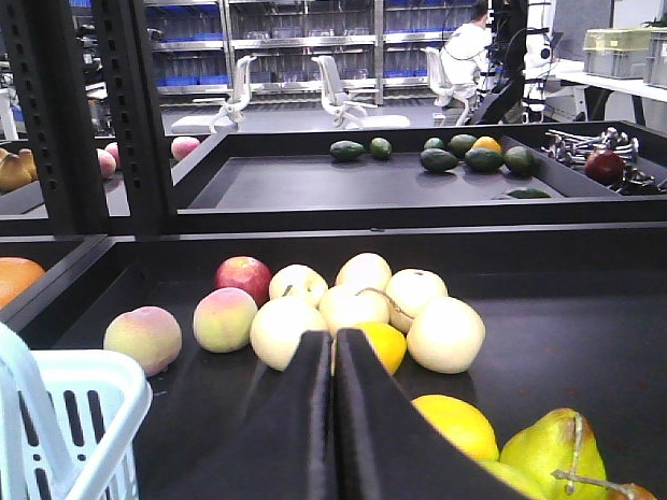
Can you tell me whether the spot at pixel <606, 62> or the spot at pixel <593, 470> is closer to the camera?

the spot at pixel <593, 470>

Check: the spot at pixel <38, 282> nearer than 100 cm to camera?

yes

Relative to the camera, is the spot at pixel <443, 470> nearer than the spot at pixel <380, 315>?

yes

